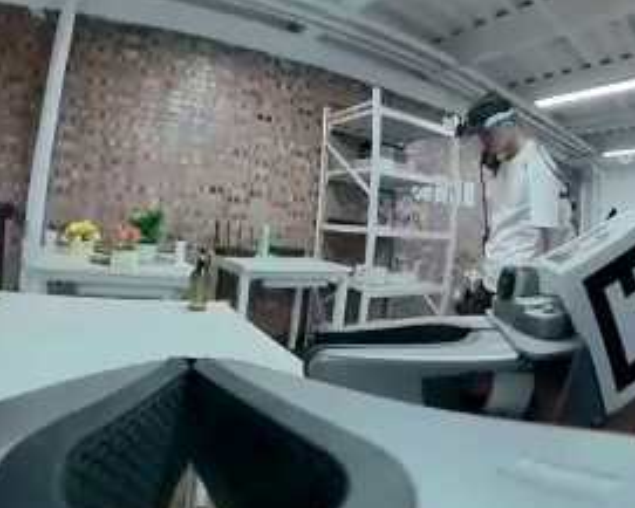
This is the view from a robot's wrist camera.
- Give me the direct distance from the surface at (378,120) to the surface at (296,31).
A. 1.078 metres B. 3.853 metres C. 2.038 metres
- A
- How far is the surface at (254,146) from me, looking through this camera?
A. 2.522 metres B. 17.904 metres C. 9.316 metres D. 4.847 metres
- A
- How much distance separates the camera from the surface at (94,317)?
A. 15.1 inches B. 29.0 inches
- B
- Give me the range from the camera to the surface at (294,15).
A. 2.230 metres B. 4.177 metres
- A
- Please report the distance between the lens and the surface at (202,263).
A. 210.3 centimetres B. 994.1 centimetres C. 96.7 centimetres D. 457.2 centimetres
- C
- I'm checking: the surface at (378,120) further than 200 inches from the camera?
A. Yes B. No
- B
